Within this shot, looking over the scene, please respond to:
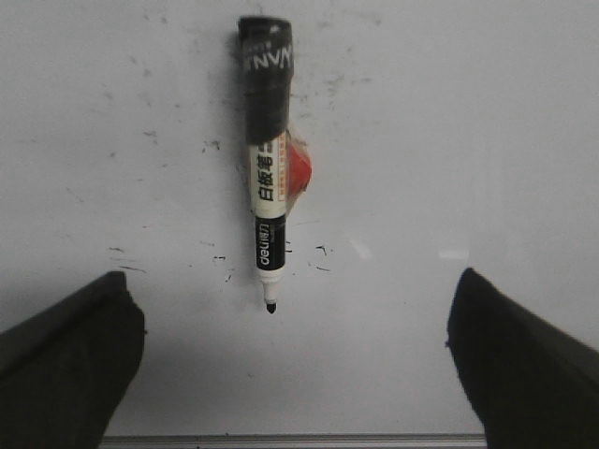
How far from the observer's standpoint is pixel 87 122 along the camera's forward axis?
20.9 cm

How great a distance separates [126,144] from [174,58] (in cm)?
4.7

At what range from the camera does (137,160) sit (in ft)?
0.72

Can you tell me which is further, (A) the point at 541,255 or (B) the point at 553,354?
(A) the point at 541,255

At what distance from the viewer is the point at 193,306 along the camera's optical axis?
266 mm

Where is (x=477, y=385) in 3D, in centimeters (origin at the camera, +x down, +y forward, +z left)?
(3.6, 9.2, -3.5)

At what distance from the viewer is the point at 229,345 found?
0.28 metres

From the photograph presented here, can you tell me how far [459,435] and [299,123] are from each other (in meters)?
0.25

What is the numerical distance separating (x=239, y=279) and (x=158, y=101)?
10.6 cm

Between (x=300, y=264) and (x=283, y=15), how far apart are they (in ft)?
0.42

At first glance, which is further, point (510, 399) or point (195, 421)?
point (195, 421)

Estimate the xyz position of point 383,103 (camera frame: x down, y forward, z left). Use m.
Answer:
(-0.046, 0.209, -0.038)

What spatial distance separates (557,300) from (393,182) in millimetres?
128

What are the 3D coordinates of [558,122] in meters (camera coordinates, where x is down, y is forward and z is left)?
(-0.038, 0.216, -0.120)

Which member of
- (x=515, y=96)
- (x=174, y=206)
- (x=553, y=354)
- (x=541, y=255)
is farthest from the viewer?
(x=541, y=255)

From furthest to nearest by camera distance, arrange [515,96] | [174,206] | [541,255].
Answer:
[541,255] → [174,206] → [515,96]

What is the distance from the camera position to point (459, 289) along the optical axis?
101 millimetres

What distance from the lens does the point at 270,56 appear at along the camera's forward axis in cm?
17.0

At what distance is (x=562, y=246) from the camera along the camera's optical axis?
24.9 centimetres

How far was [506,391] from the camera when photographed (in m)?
0.08

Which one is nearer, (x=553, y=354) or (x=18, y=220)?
(x=553, y=354)

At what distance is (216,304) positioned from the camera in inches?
10.46

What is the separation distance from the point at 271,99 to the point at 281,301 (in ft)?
0.43
